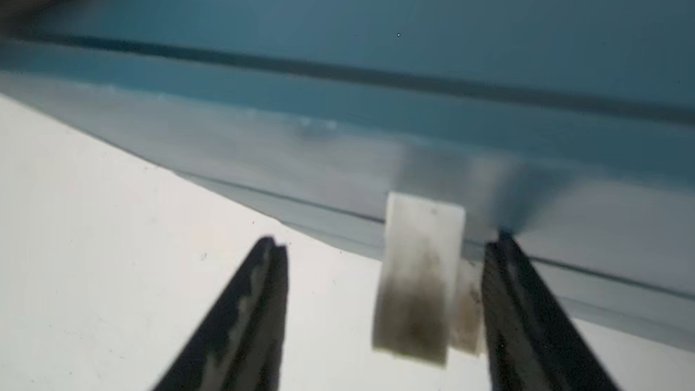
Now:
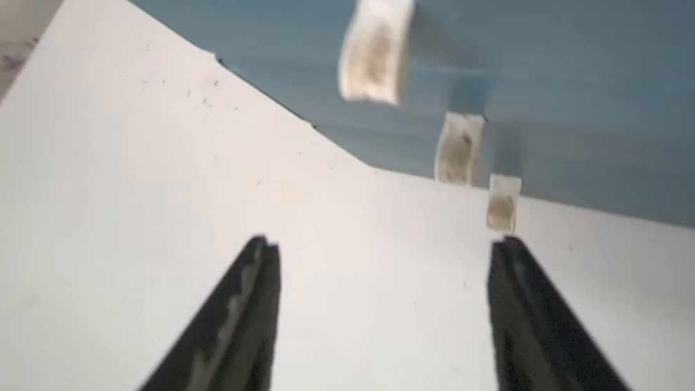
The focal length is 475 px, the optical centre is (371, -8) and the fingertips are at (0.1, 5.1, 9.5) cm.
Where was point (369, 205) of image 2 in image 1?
[330, 284]
